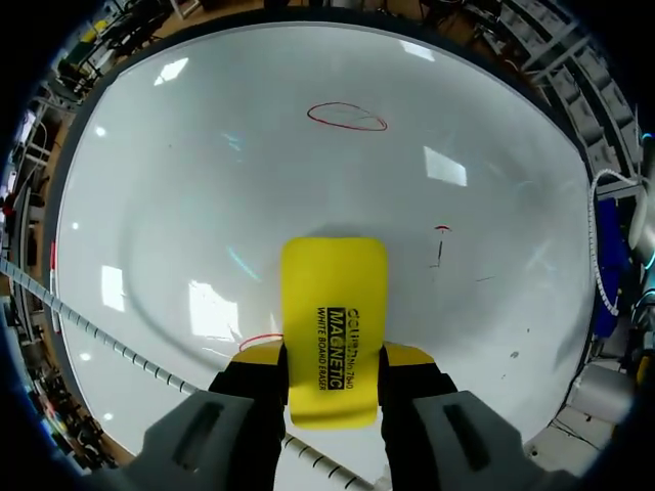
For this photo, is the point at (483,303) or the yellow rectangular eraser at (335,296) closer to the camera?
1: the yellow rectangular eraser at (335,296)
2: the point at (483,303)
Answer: 1: the yellow rectangular eraser at (335,296)
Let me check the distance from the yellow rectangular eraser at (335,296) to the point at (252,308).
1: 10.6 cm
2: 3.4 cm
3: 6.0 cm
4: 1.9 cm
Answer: 3: 6.0 cm
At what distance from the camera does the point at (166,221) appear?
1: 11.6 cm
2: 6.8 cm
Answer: 1: 11.6 cm
